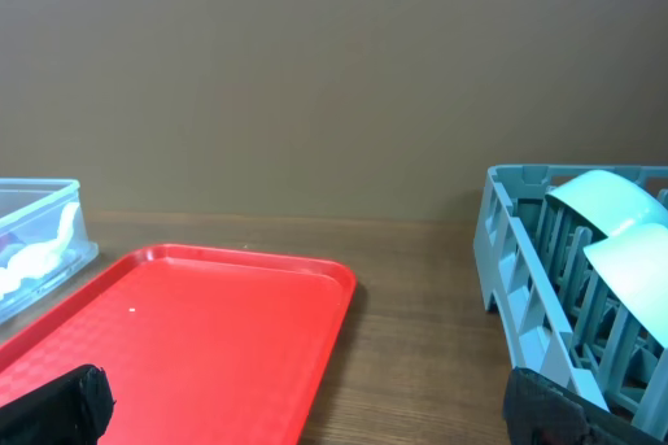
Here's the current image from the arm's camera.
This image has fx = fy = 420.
Prompt: How far off is the bowl at pixel (659, 274) from the hand's fingertips?
Response: ~27 centimeters.

